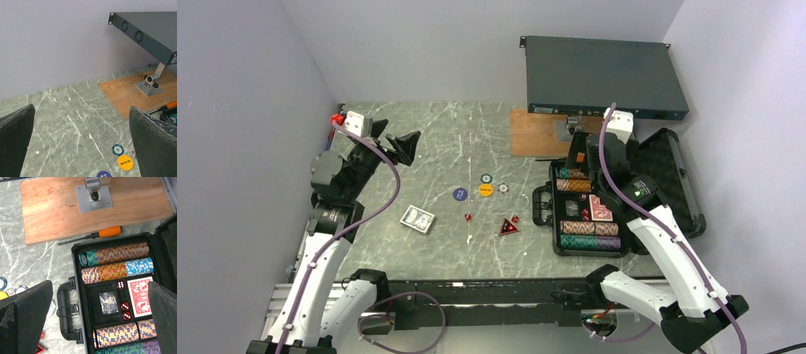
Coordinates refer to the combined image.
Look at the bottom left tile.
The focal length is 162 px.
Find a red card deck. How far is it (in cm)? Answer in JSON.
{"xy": [140, 294], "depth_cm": 40.5}
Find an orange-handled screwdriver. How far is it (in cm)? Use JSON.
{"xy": [108, 232], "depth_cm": 45.5}
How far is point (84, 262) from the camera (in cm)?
41.1
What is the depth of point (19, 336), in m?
0.09
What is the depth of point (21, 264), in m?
0.45
